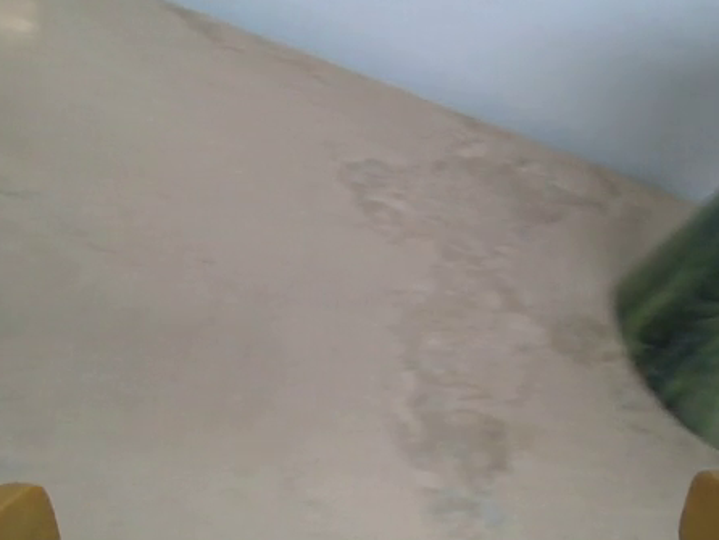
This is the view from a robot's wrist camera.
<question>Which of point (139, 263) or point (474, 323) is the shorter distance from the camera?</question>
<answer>Point (139, 263).</answer>
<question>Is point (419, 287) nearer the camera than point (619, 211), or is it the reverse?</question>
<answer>Point (419, 287).</answer>
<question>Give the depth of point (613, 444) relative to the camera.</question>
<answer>Roughly 45.5 centimeters.</answer>
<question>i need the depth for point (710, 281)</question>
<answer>Roughly 45.9 centimeters.</answer>
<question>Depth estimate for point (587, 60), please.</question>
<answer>Roughly 61.7 centimeters.</answer>
